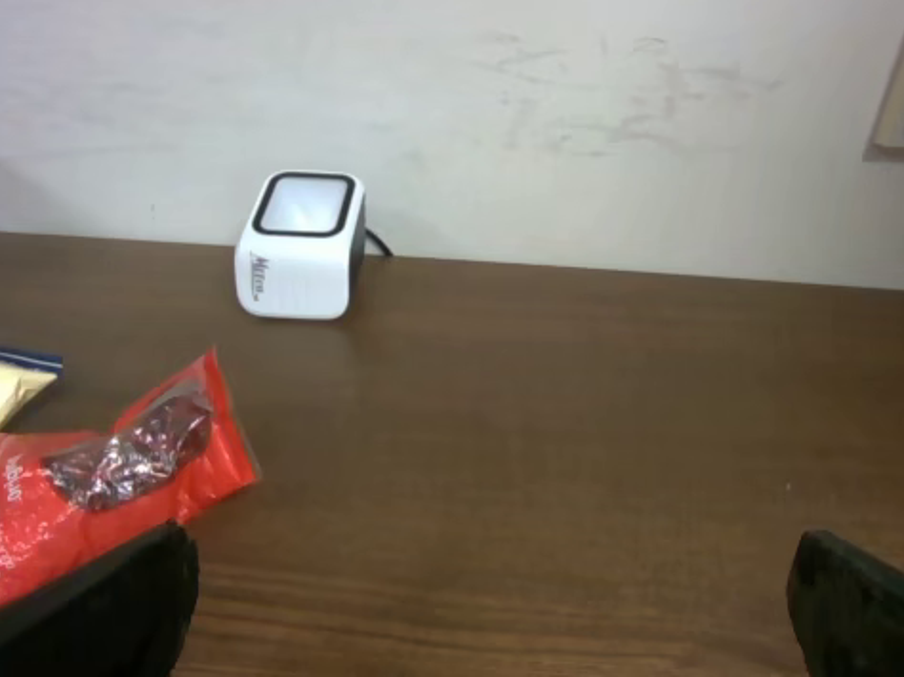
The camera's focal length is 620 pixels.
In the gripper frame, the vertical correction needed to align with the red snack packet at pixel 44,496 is 11 centimetres down.
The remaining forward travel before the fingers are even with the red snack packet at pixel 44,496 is 14 centimetres.
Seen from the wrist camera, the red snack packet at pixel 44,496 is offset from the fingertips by 20 centimetres to the left.
